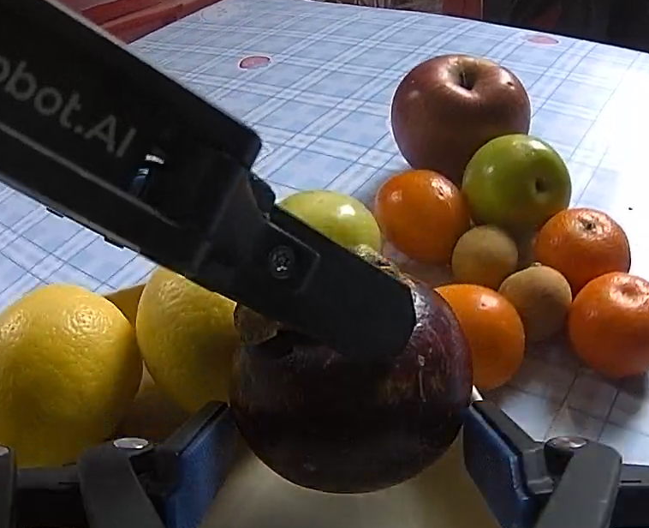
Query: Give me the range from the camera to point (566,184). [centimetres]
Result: 24.6 cm.
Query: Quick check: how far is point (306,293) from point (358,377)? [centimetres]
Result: Roughly 2.2 cm in a straight line.
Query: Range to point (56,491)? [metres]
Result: It's about 0.085 m away.
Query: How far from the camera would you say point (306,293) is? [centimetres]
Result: 10.7 cm or so.
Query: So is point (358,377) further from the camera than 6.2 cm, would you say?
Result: Yes
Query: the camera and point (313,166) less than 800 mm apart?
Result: Yes
